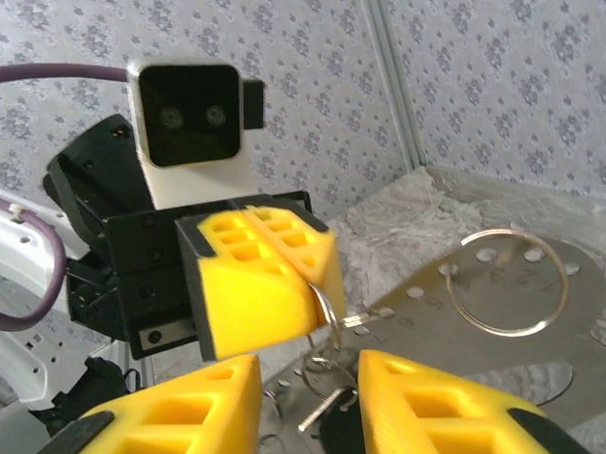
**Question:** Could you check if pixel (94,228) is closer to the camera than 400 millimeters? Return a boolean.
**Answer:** true

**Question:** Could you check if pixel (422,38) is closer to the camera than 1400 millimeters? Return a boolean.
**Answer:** true

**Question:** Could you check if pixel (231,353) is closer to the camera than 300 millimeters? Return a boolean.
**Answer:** true

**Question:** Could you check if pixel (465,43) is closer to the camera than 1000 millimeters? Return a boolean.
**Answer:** true

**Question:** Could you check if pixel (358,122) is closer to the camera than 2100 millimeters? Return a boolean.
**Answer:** true

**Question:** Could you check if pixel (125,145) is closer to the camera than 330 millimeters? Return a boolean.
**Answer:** true

